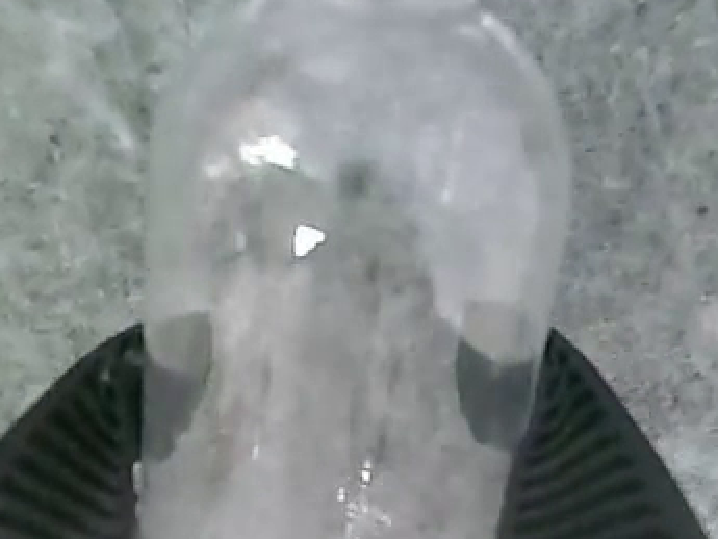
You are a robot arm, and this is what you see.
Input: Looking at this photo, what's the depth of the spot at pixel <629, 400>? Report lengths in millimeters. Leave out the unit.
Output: 150
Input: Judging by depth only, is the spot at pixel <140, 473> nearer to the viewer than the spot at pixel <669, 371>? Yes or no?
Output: Yes.
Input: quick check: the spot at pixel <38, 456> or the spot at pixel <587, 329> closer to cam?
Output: spot at pixel <38, 456>
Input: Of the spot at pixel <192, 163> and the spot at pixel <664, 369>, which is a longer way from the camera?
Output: spot at pixel <664, 369>
